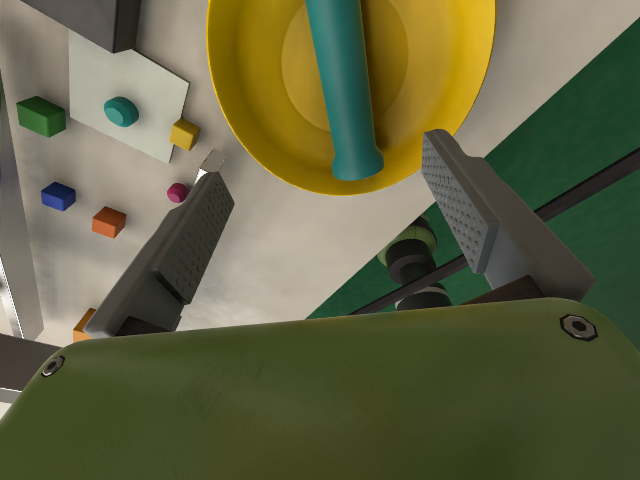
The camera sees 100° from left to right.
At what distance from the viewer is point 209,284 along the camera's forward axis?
1.579ft

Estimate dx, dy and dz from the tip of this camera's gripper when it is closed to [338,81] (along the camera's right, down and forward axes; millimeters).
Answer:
(15, -90, 71)

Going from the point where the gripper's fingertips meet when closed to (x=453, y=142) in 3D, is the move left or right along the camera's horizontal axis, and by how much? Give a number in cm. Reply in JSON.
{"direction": "right", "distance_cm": 5.7}

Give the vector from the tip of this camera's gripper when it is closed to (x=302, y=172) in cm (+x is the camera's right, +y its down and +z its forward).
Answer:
(-1.8, -3.7, 14.6)

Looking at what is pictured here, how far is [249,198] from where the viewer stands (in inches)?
13.96

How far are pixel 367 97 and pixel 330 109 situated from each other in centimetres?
3.2

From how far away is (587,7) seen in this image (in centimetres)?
22.0

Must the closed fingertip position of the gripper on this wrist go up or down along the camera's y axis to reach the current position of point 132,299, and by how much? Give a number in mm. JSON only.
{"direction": "down", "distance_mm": 55}

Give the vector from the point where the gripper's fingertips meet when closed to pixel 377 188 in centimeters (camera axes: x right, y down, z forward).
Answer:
(6.1, -1.8, 14.0)

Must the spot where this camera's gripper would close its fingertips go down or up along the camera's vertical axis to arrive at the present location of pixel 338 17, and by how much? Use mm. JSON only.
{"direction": "up", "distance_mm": 122}

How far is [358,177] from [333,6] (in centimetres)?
12.5

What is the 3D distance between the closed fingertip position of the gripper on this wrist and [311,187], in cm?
14.6

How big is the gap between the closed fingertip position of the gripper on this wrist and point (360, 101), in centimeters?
11.7

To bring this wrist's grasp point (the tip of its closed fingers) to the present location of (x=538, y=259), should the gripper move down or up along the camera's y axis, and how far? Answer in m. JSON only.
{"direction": "down", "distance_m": 0.041}

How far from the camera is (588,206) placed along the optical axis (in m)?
1.285

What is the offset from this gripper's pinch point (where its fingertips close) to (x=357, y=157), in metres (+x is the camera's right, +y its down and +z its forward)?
(0.035, -0.040, 0.104)

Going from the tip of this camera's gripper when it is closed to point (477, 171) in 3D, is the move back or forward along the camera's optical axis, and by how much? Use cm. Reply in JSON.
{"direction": "back", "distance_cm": 4.8}

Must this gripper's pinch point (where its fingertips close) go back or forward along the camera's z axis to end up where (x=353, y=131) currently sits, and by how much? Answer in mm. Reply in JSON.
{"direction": "forward", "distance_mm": 91}

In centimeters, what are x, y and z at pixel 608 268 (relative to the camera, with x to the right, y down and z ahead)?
(169.8, 16.8, 157.3)

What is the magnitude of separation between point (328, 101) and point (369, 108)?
0.036 m
